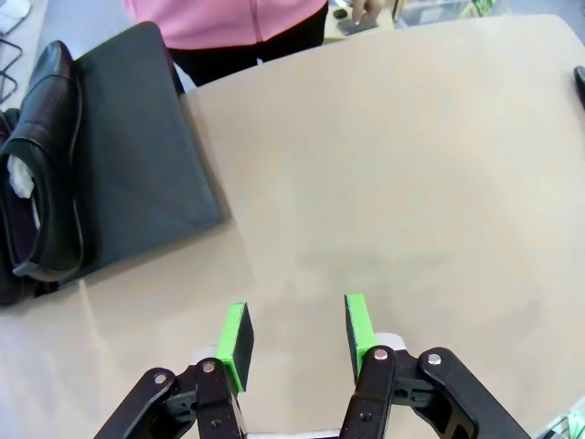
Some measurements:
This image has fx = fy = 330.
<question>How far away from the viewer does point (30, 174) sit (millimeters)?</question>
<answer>253 mm</answer>
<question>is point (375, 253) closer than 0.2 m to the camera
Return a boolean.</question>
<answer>false</answer>
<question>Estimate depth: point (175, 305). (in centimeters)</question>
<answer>35.6 cm</answer>
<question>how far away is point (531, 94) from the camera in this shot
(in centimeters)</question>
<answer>38.1 cm</answer>
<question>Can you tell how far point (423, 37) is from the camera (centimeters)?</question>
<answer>40.9 cm</answer>
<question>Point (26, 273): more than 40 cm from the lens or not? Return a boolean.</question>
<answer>false</answer>
